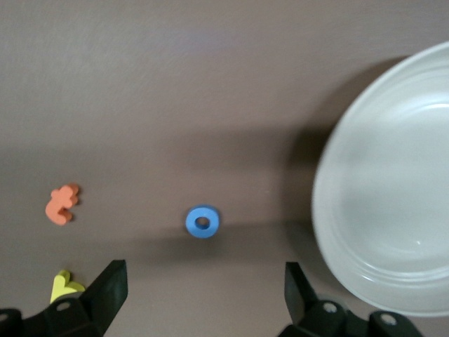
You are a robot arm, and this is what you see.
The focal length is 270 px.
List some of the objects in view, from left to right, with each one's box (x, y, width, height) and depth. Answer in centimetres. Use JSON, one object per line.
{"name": "orange foam piece", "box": [46, 183, 33, 42], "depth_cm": 19.4}
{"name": "yellow foam piece", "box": [50, 270, 35, 33], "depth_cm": 20.9}
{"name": "blue foam ring", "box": [185, 204, 35, 35], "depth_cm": 20.4}
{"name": "white bowl", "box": [312, 43, 137, 273], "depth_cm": 20.6}

